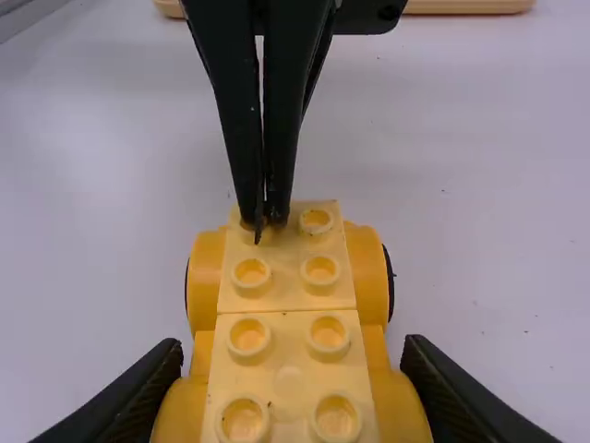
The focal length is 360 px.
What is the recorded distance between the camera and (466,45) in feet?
0.96

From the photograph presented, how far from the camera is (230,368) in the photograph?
0.237 feet

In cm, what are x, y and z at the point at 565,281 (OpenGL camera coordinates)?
(9.8, -2.2, -13.0)

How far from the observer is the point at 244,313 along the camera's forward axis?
8.2 centimetres

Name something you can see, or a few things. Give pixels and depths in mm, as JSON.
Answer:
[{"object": "studs", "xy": [320, 270], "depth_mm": 90}]

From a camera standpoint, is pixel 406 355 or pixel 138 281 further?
pixel 138 281

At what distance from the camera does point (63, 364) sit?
113 mm

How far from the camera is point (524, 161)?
182 mm

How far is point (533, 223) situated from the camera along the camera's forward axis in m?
0.15

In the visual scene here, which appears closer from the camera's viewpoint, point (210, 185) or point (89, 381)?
point (89, 381)

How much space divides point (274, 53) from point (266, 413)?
0.07m

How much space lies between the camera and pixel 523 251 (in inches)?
5.53

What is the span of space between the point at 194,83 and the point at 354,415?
9.60 inches

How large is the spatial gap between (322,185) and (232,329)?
0.11m

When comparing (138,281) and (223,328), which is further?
(138,281)

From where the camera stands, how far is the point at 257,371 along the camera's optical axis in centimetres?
7.2

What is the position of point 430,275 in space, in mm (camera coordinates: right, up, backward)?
(50, -20, -134)

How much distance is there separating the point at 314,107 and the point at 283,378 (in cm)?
18.5
